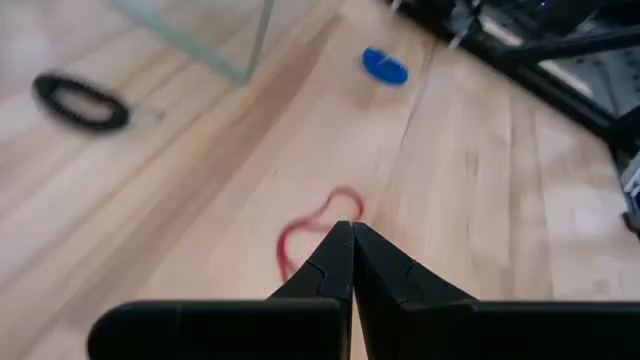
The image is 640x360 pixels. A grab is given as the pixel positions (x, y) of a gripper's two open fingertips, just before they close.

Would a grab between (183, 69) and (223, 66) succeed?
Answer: No

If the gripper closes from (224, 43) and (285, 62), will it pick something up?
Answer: Yes

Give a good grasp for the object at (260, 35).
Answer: [[239, 49], [271, 59]]

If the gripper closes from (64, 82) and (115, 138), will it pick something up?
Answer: No

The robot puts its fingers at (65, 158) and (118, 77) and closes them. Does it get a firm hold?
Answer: No

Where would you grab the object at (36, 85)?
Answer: [[25, 130], [135, 89]]

